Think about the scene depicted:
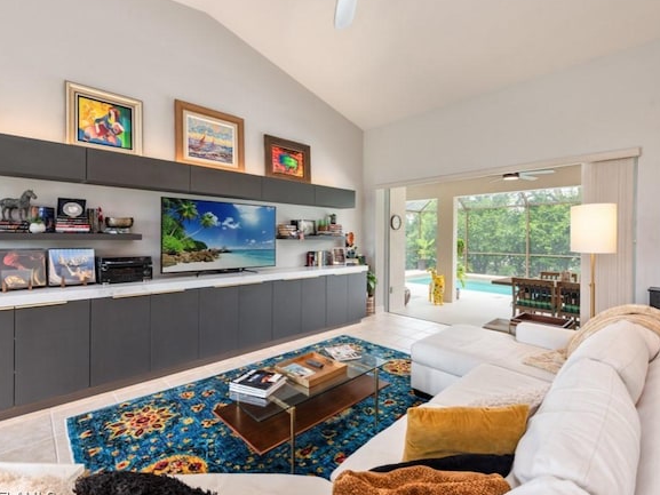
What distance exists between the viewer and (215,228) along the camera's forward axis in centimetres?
362

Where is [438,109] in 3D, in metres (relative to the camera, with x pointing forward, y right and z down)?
(4.43, 1.50, -1.91)

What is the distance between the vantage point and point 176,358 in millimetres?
3075

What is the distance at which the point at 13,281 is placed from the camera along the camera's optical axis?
8.27 ft

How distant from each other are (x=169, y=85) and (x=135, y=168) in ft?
3.53

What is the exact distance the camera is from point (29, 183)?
270 centimetres

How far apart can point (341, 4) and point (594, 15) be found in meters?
2.34

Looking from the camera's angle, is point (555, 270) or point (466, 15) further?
point (555, 270)

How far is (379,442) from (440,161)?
385 centimetres

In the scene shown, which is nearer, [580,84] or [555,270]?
[580,84]

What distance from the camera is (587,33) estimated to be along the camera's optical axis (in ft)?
9.56

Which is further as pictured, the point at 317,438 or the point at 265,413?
the point at 317,438

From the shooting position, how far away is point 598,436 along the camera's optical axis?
0.78 metres

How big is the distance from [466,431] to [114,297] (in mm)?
2770

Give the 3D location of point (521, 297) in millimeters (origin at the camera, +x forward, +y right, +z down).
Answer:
(4569, 2682, 701)

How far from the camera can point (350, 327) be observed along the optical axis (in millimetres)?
4643

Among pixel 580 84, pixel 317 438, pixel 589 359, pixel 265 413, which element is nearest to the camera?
pixel 589 359

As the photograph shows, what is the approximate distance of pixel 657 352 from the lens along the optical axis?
159 cm

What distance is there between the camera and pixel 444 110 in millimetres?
4372

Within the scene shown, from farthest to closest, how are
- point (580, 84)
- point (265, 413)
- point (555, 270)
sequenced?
point (555, 270), point (580, 84), point (265, 413)

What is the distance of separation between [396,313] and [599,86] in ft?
12.6

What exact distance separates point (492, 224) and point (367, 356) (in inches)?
282

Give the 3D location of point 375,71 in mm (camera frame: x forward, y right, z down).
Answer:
(3993, 570, -2193)
